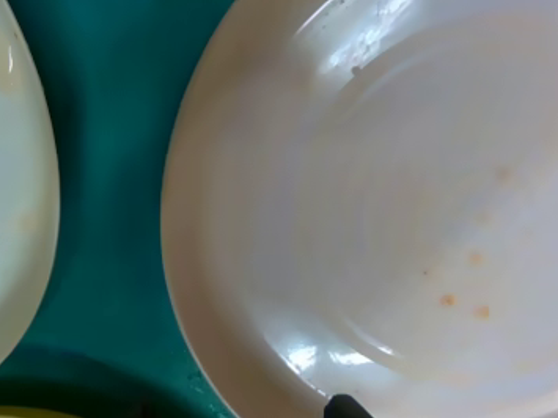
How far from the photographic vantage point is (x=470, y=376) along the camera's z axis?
17.2cm

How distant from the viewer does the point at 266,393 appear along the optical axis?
163 mm

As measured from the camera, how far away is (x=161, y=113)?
147 millimetres

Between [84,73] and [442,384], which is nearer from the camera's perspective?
[84,73]

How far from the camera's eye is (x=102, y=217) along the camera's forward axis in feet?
0.509

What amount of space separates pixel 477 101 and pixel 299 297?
0.250 ft

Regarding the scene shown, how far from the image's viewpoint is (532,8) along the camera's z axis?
0.463 ft

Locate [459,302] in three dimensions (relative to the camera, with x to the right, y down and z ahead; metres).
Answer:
(0.057, 0.030, 0.164)

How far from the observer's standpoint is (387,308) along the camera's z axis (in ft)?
0.537

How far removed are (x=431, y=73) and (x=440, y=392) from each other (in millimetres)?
104

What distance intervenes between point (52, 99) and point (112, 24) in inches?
1.09

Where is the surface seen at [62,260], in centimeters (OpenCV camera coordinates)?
(-7.0, 1.6, 15.8)

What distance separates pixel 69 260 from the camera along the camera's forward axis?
0.158 m

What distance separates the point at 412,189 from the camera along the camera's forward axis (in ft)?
0.502

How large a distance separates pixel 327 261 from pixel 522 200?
0.196 feet

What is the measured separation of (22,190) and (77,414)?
84 mm

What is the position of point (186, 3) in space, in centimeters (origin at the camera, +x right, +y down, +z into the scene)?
(-2.5, -5.5, 13.9)

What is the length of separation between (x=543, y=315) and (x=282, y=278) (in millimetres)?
84

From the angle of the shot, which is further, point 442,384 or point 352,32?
point 442,384

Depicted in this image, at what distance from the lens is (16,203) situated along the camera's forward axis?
14.7cm
